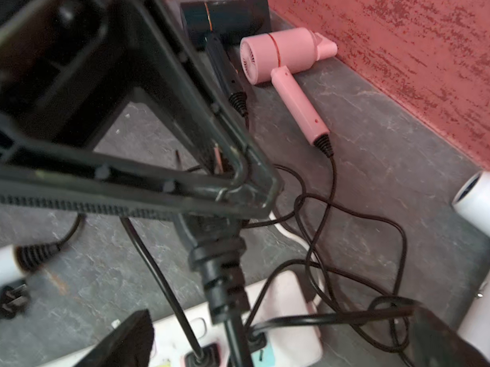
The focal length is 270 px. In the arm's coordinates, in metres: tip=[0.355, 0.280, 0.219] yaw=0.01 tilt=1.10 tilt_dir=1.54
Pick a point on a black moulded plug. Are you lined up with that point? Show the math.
Black moulded plug: pixel (218, 272)
Where the gripper would land if lowered vertically: (264, 361)
Error right in the picture ~ -0.021 m
Error up in the picture ~ 0.007 m
Picture right, in the arm's axes = (cos(yaw), sin(yaw)) = (cos(0.01), sin(0.01)) = (1.000, 0.010)
Picture up, in the arm's axes = (-sin(yaw), cos(yaw)) = (-0.010, 1.000)
Move = error right * picture right + error up * picture up = -0.021 * (1.000, 0.010) + 0.007 * (-0.010, 1.000) = (-0.021, 0.007) m
Goal = tip + move = (0.355, 0.280) + (-0.021, 0.007) = (0.334, 0.287) m
Length of the move = sqrt((-0.021)**2 + 0.007**2) = 0.022 m
Lined up (within 0.02 m)? 0.022 >= 0.02, so no
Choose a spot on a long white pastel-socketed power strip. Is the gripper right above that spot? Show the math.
Long white pastel-socketed power strip: pixel (296, 349)
Where the gripper would land if lowered vertically: (264, 361)
Error right in the picture ~ 0.029 m
Error up in the picture ~ 0.009 m
Picture right, in the arm's axes = (cos(yaw), sin(yaw)) = (cos(0.01), sin(0.01)) = (1.000, 0.010)
Picture up, in the arm's axes = (-sin(yaw), cos(yaw)) = (-0.010, 1.000)
Move = error right * picture right + error up * picture up = 0.029 * (1.000, 0.010) + 0.009 * (-0.010, 1.000) = (0.029, 0.009) m
Goal = tip + move = (0.355, 0.280) + (0.029, 0.009) = (0.384, 0.289) m
Length of the move = sqrt(0.029**2 + 0.009**2) = 0.030 m
Lined up (within 0.02 m)? 0.030 >= 0.02, so no
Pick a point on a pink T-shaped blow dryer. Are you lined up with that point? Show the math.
Pink T-shaped blow dryer: pixel (285, 50)
Where the gripper would land if lowered vertically: (264, 361)
Error right in the picture ~ 0.012 m
Error up in the picture ~ 0.379 m
Picture right, in the arm's axes = (cos(yaw), sin(yaw)) = (cos(0.01), sin(0.01)) = (1.000, 0.010)
Picture up, in the arm's axes = (-sin(yaw), cos(yaw)) = (-0.010, 1.000)
Move = error right * picture right + error up * picture up = 0.012 * (1.000, 0.010) + 0.379 * (-0.010, 1.000) = (0.008, 0.379) m
Goal = tip + move = (0.355, 0.280) + (0.008, 0.379) = (0.363, 0.659) m
Length of the move = sqrt(0.008**2 + 0.379**2) = 0.379 m
Lined up (within 0.02 m)? 0.379 >= 0.02, so no
